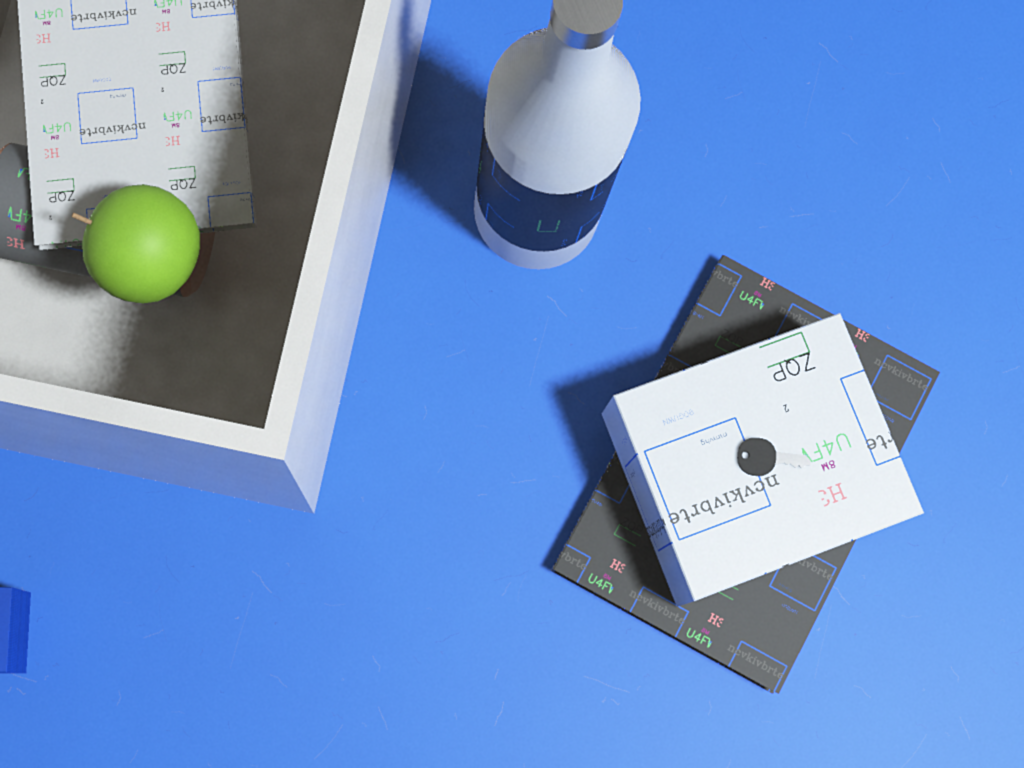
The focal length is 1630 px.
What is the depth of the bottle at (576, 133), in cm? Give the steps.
Physical size ≈ 7.4 cm
Edges: (483, 123), (629, 140)
Size in pixels = √((629 - 483)² + (140 - 123)²) = 147 px
Distance = focal length · physical size / size in pixels = 1630 · 7.4 / 147 = 82.1 cm
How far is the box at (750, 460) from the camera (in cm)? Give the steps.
Physical size ≈ 14.4 cm
Edges: (637, 504), (880, 411)
Size in pixels = √((880 - 637)² + (504 - 411)²) = 260 px
Distance = focal length · physical size / size in pixels = 1630 · 14.4 / 260 = 90.3 cm
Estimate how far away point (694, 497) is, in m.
0.88
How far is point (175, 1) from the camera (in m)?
0.91
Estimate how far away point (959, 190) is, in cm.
100.6
